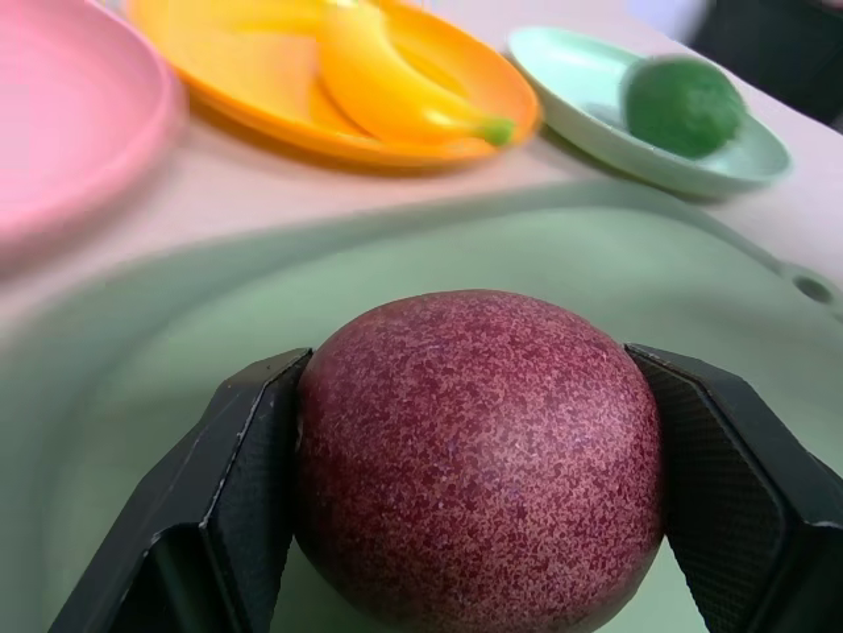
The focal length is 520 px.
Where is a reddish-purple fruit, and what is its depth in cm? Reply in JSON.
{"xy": [478, 484], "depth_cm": 6.9}
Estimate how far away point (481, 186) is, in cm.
24.4
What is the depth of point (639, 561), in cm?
7.5
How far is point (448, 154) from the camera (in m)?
0.223
